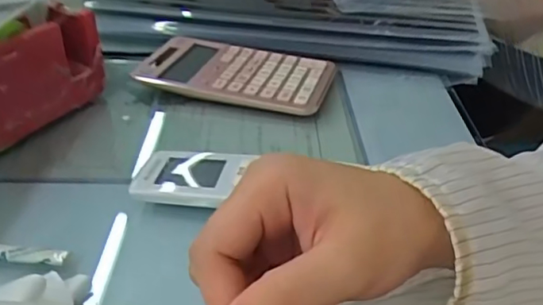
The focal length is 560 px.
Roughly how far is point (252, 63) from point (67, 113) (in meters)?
0.179

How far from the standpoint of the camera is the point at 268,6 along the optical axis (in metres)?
1.031

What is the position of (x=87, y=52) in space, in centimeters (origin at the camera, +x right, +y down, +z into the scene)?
(-16.3, -8.8, 49.9)

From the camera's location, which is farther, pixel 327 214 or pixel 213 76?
pixel 213 76

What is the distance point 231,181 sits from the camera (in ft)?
1.217

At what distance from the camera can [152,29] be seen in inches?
25.17

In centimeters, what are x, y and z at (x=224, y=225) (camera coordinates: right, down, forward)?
(-1.8, 2.8, 21.2)

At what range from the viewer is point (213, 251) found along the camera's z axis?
0.210 m

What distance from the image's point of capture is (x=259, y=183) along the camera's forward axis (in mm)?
218

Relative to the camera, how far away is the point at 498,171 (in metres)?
0.266

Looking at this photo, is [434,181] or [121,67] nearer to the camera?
[434,181]

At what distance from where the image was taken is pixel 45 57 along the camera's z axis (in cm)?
45.5

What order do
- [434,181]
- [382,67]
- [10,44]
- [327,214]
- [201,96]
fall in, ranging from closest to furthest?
[327,214] < [434,181] < [10,44] < [201,96] < [382,67]

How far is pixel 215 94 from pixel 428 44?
23.4 cm

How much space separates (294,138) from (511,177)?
9.08 inches

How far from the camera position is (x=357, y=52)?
581 millimetres

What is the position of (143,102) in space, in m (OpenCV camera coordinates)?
(-0.120, -0.047, 0.525)

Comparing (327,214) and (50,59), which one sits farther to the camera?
(50,59)

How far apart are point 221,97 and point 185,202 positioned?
0.513ft

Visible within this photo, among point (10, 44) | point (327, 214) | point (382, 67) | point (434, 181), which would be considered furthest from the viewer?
point (382, 67)

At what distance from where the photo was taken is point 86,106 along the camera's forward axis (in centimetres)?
51.2

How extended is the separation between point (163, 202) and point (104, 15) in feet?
1.196

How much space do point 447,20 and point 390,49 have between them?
0.295 feet
